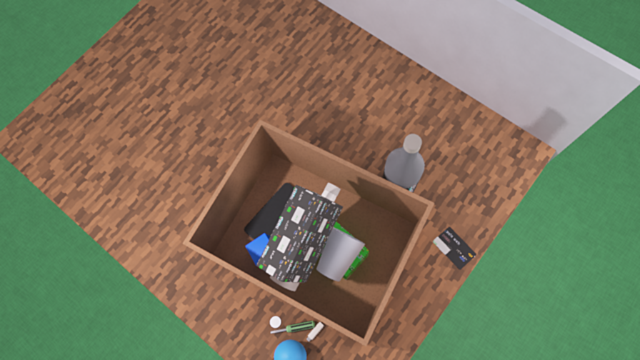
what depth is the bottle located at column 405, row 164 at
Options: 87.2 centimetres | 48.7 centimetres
87.2 centimetres
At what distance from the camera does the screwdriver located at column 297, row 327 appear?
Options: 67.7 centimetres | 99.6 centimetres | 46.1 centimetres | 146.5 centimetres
99.6 centimetres
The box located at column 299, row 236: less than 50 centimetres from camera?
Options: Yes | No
No
